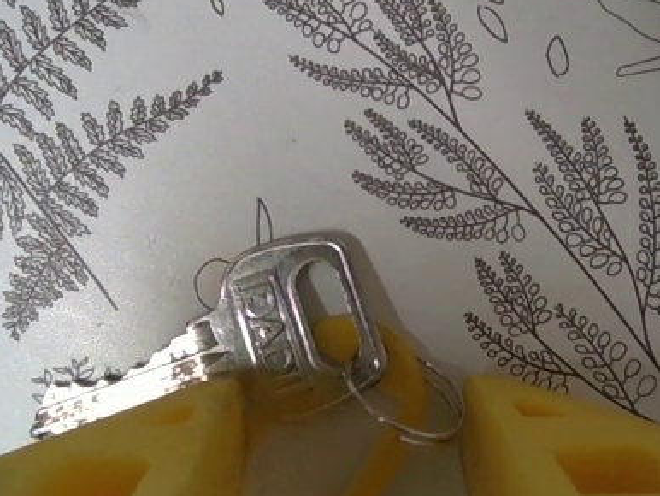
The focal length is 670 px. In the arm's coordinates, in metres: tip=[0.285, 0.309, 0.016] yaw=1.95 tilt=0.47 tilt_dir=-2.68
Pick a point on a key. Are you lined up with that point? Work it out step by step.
Key: pixel (281, 318)
Where the gripper would land: (354, 403)
Error right in the image ~ -0.010 m
Error up in the image ~ 0.013 m
Image right, in the arm's axes = (cos(yaw), sin(yaw)) = (cos(1.95), sin(1.95)) = (-0.370, 0.929)
Image up, in the arm's axes = (-sin(yaw), cos(yaw)) = (-0.929, -0.370)
Move = error right * image right + error up * image up = -0.010 * (-0.370, 0.929) + 0.013 * (-0.929, -0.370) = (-0.008, -0.014) m
Goal = tip + move = (0.285, 0.309) + (-0.008, -0.014) = (0.277, 0.295) m
Length of the move = sqrt((-0.008)**2 + (-0.014)**2) = 0.016 m
Lined up (within 0.02 m)? 0.016 < 0.02, so yes
